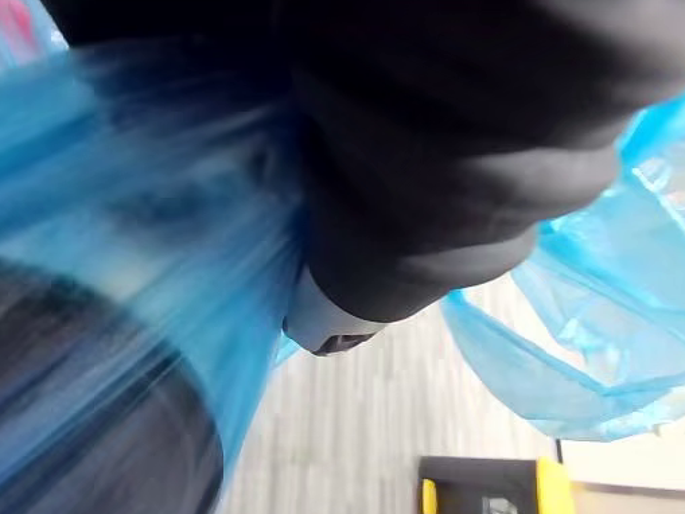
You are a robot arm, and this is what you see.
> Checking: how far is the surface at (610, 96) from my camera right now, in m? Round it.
About 0.10 m from the camera.
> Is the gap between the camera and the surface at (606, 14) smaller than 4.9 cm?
no
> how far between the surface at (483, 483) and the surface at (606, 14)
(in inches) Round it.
approx 60 in
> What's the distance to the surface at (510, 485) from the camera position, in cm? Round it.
About 128 cm from the camera.
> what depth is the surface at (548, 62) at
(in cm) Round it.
About 10 cm.
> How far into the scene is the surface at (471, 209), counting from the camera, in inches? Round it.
Around 5 in.
